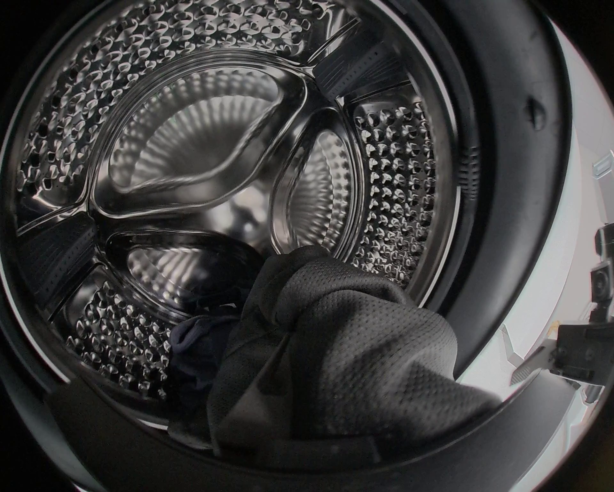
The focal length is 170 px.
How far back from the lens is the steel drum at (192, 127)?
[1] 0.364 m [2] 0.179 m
[2] 0.179 m
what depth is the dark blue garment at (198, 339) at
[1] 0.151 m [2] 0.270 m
[1] 0.151 m
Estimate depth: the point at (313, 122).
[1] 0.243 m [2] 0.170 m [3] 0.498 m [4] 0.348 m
[1] 0.243 m
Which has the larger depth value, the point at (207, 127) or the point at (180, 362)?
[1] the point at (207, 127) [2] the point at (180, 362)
[1] the point at (207, 127)
